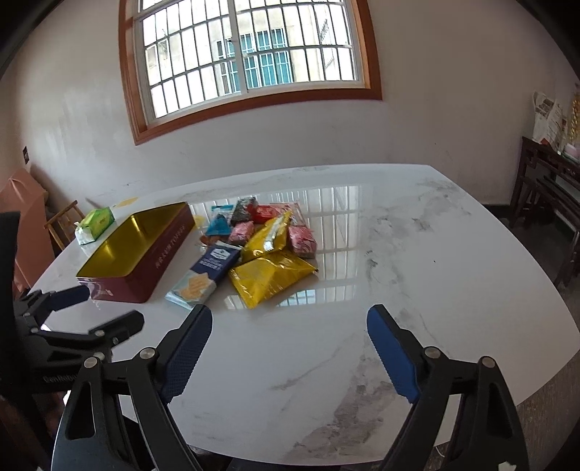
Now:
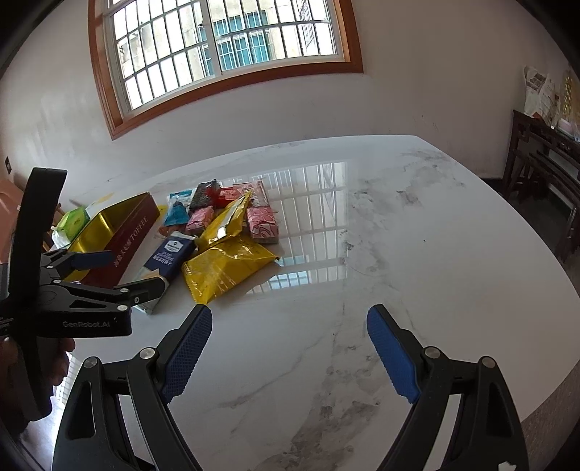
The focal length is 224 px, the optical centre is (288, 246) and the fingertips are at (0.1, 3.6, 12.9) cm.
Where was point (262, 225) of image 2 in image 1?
[304, 242]
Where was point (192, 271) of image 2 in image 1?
[240, 276]
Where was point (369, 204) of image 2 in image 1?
[389, 229]
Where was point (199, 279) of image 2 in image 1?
[248, 283]
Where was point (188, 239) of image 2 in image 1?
[235, 249]
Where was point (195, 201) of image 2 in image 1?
[236, 216]
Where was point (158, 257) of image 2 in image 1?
[205, 262]
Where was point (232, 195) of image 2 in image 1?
[268, 212]
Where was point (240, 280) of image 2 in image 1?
[285, 286]
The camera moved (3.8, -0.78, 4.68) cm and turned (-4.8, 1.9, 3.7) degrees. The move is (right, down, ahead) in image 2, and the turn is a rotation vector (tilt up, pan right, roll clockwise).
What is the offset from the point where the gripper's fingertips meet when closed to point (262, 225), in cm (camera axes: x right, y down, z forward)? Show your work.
Match in image 1: (304, 242)
Lens distortion: small
Without the rotation = (304, 242) rotated by (4.8, -1.9, -3.7) degrees = (296, 222)
Shift in x = 296 - 262 = 34 px
Pixels from centre = 296 - 288 = 8 px
Depth = (focal length × move right - pixels from centre × move ahead) / shift = (224 × 3.8 - 8 × 4.68) / 34 = (851.2 - 37.44) / 34 = 813.76 / 34 = 23.9 cm
Right of the camera = (x - centre x) × depth / focal length = (262 - 288) × 23.9 / 224 = -2.8 cm
Down from the camera = (y - centre y) × depth / focal length = (225 - 246) × 23.9 / 224 = -2.2 cm
From the fingertips = (right, down, depth) - fingertips = (-2.8, -2.2, 23.9) - (0.1, 3.6, 12.9) = (-2.9, -5.8, 11.0) cm
If I closed now, would that point be between the fingertips? no
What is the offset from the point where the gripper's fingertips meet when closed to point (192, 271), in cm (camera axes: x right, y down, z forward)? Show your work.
Match in image 1: (240, 276)
Lens distortion: too large to triangulate
Depth by eye ≈ 22.9 cm
Right of the camera ≈ -10.6 cm
Down from the camera ≈ 2.8 cm
From the fingertips = (right, down, depth) - fingertips = (-10.6, 2.8, 22.9) - (0.1, 3.6, 12.9) = (-10.7, -0.8, 10.0) cm
If I closed now, would that point be between the fingertips? no
